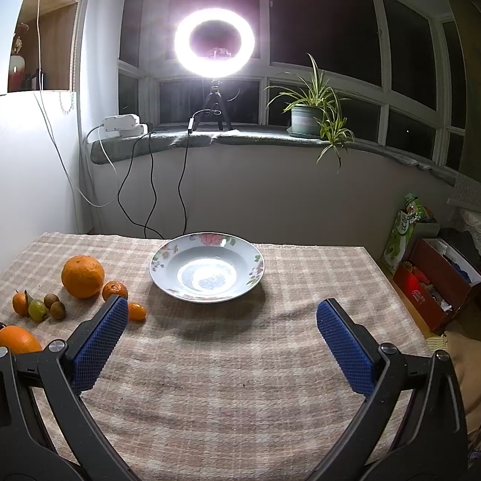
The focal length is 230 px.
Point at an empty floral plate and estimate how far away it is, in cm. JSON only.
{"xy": [160, 265], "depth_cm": 37.4}
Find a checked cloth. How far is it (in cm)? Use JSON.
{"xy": [219, 389], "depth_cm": 20.9}
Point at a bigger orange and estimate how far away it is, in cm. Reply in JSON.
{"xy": [83, 276], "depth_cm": 30.1}
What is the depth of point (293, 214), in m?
0.707
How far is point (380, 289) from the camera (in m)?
0.330
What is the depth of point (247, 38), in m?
0.544
